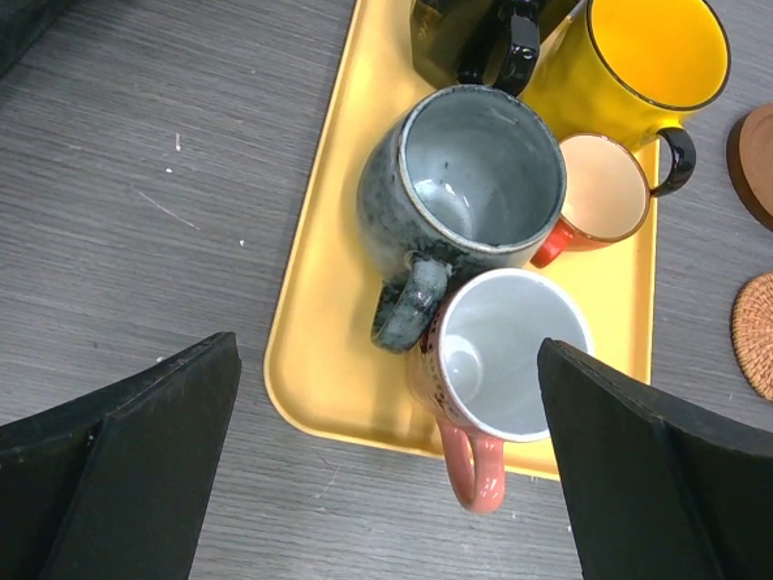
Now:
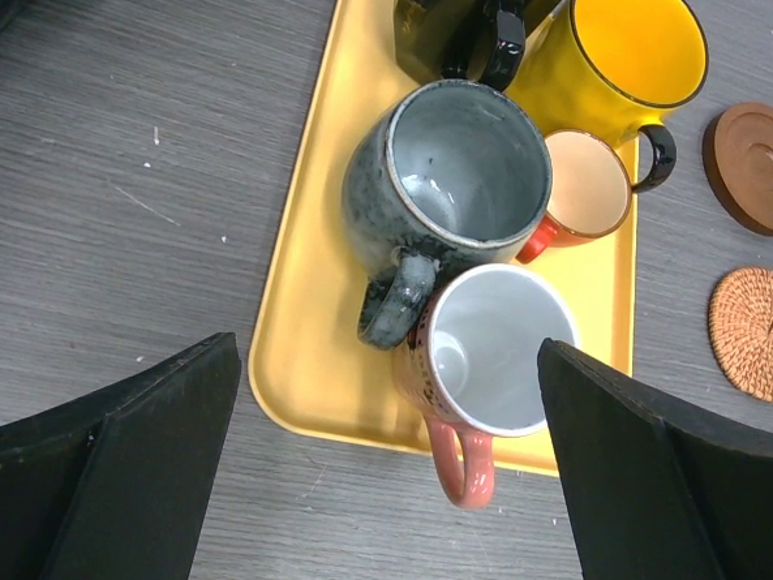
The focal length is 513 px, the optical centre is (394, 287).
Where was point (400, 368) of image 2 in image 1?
[413, 371]
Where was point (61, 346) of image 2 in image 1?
[85, 345]
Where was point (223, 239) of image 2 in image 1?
[241, 242]
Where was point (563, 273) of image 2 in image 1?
[580, 278]
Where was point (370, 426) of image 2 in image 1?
[384, 429]
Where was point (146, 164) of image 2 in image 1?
[168, 170]
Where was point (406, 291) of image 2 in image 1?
[417, 295]
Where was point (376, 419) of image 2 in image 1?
[389, 421]
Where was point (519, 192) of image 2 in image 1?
[534, 196]
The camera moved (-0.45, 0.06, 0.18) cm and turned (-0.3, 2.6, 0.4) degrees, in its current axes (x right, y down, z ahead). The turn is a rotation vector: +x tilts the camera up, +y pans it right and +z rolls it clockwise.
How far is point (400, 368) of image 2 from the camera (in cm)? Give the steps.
Match in image 1: (413, 371)
Lens distortion: small
Corrected for the turn = (413, 371) rotated by (0.3, -2.6, -0.4) degrees = (390, 368)
Disparity in x = 390 - 400 = -10 px
Pixels from centre = 390 - 394 = -4 px
Depth = (focal length · move right - pixels from centre · move ahead) / disparity = (513 · (-0.45) - (-4) · 0.18) / (-10) = (-230.85 - (-0.72)) / (-10) = -230.13 / (-10) = 23.0 cm
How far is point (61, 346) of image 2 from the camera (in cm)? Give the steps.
Match in image 1: (85, 345)
Lens distortion: small
Corrected for the turn = (85, 345) rotated by (0.3, -2.6, -0.4) degrees = (53, 346)
Disparity in x = 53 - 61 = -8 px, too small to triangulate
Depth by eye ≈ 23.6 cm
